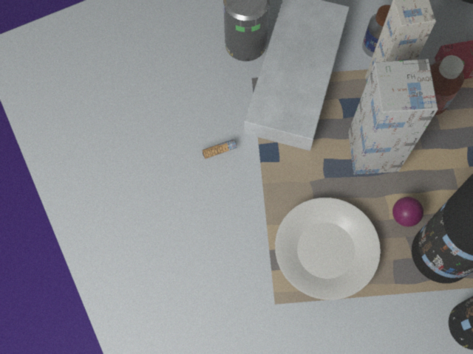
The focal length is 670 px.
measured depth of the spot at pixel (140, 152) (m):
1.002
true distance the can @ (246, 28) to the ball @ (408, 212) (m):
0.345
nearest to cam (the box @ (403, 32)|the spot at pixel (84, 339)):
box @ (403, 32)
dist the box @ (403, 32) to the spot at pixel (421, 196) (m):
0.252
the ball @ (408, 212) camera range (m):
0.925
3D distance between the spot at pixel (358, 217) and the spot at pixel (365, 37) (m):
0.288
